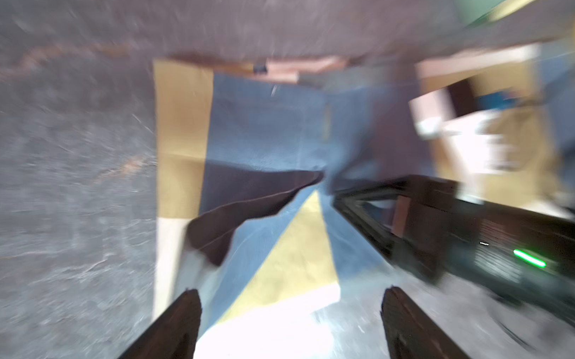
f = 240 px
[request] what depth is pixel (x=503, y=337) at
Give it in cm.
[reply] I'd say 31.0 cm.
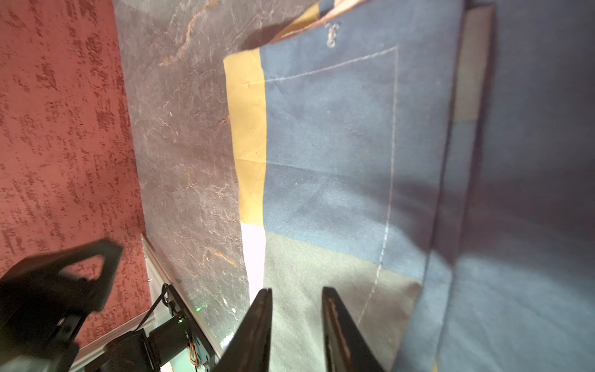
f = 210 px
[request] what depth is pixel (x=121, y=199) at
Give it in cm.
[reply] I'd say 56.6 cm.
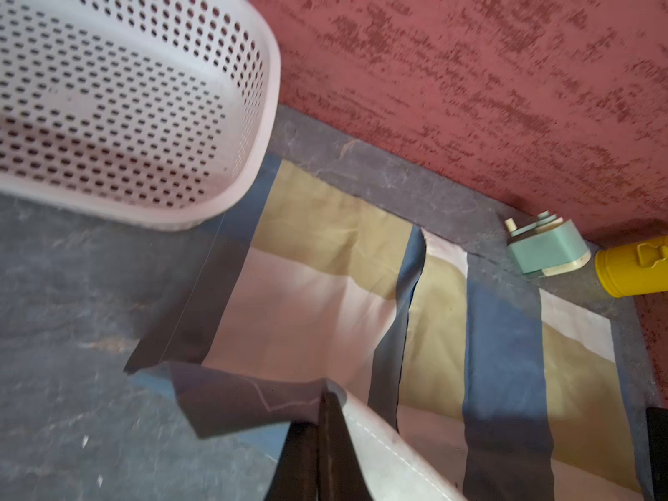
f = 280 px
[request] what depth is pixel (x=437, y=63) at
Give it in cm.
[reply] I'd say 32.3 cm.
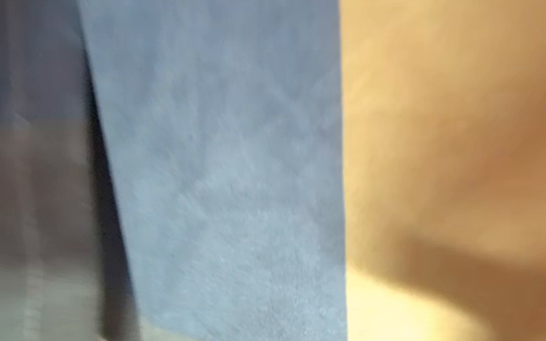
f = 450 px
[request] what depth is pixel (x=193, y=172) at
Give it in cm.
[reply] I'd say 13.9 cm.
